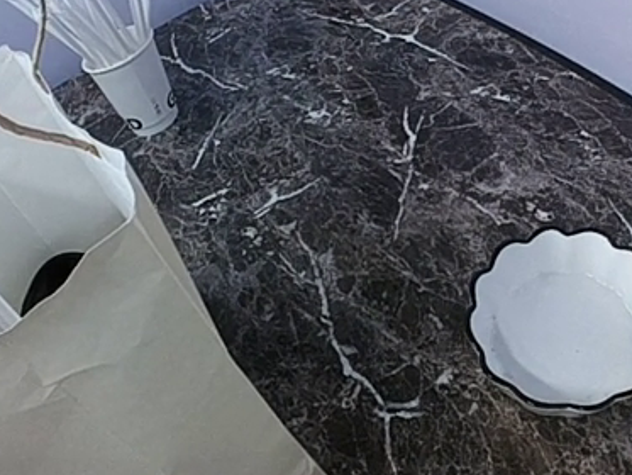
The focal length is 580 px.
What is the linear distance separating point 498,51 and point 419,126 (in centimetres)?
15.0

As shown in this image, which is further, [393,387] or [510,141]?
[510,141]

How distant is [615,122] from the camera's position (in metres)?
0.498

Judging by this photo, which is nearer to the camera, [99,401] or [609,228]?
[99,401]

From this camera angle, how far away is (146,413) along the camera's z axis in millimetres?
207

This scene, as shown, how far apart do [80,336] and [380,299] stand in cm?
30.2

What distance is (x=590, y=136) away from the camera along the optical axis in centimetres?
49.5

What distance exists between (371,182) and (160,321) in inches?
14.19

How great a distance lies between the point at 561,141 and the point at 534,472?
0.997ft

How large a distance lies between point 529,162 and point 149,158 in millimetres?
402

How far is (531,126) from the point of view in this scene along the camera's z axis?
0.520 m

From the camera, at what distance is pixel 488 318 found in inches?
14.99

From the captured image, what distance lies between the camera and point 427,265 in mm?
455

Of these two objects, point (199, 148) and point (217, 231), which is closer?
point (217, 231)

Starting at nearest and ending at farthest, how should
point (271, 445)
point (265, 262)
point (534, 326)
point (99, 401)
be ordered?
1. point (99, 401)
2. point (271, 445)
3. point (534, 326)
4. point (265, 262)

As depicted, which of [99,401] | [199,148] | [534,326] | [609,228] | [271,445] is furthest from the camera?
[199,148]

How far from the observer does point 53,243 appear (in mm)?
354

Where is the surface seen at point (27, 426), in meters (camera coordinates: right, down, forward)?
(-0.098, 0.064, 0.174)

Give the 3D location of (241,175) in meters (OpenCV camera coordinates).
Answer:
(-0.075, -0.062, 0.576)

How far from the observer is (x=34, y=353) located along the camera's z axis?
16.2 centimetres

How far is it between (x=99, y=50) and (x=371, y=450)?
1.509ft

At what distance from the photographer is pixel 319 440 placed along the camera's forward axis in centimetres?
38.6

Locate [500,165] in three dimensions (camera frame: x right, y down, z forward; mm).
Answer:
(165, -64, 500)
